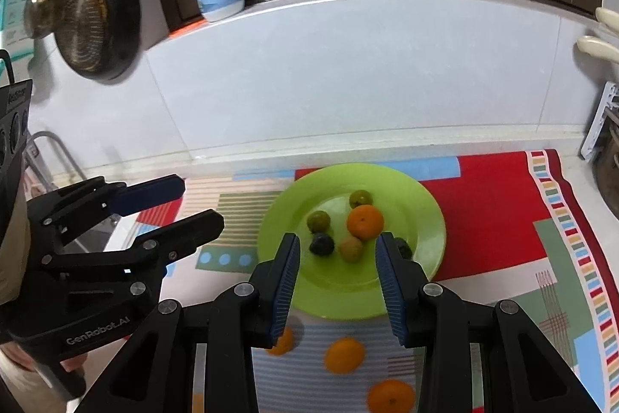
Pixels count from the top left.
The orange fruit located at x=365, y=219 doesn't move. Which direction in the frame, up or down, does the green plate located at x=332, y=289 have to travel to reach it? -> up
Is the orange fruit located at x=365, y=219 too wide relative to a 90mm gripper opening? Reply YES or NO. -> NO
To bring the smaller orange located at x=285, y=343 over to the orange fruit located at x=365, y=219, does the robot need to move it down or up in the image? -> up
